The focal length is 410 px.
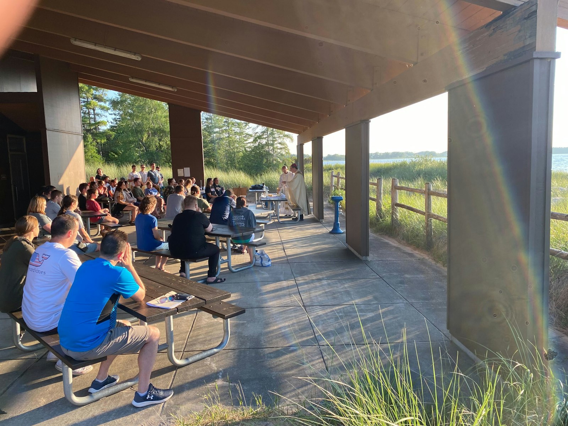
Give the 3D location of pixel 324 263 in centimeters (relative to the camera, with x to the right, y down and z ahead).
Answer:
(74, 92, 741)

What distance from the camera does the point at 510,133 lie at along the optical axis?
315cm

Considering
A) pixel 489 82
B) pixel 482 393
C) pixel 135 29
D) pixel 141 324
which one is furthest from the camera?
pixel 135 29

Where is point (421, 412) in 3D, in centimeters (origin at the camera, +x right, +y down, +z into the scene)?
(92, 133, 271)

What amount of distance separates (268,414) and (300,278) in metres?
3.57

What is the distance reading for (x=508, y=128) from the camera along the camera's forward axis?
317cm

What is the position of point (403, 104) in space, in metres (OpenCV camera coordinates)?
(1.60, -1.45, 5.45)

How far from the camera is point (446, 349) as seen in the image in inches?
151

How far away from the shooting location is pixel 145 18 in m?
7.22

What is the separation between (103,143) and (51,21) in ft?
122

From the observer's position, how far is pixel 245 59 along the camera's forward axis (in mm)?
8461

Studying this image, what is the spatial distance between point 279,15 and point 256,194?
442 inches

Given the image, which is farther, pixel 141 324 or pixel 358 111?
pixel 358 111

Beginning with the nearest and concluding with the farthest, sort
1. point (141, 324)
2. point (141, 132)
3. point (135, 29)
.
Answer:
1. point (141, 324)
2. point (135, 29)
3. point (141, 132)

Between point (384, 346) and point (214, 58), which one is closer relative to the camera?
point (384, 346)

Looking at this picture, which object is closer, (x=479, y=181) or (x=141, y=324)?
(x=479, y=181)

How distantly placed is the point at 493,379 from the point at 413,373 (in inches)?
24.1

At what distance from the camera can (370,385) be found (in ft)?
7.89

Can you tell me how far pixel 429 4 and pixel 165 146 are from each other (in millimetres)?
43415

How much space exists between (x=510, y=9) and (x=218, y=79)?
8131mm

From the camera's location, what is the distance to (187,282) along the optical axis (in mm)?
4020

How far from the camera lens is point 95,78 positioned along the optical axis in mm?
15188

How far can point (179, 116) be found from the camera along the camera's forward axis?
713 inches
